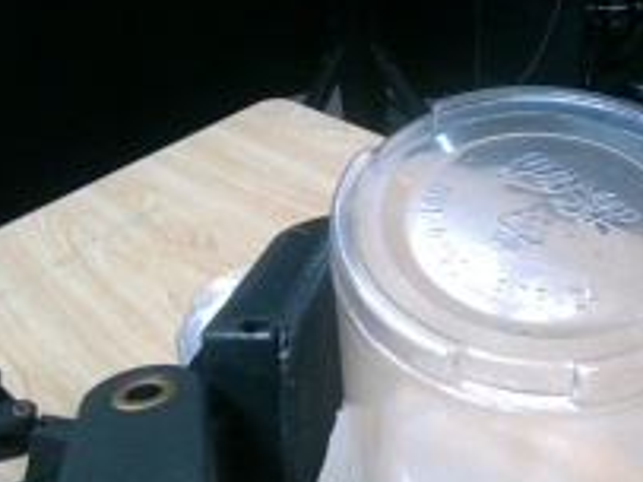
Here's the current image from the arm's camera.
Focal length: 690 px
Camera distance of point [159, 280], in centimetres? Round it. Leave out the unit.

51

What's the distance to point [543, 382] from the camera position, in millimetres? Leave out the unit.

66

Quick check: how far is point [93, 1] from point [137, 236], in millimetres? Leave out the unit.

818

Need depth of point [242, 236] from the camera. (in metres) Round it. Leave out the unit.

0.54

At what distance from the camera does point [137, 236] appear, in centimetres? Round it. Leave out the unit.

56

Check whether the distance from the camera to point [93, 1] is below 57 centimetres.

no

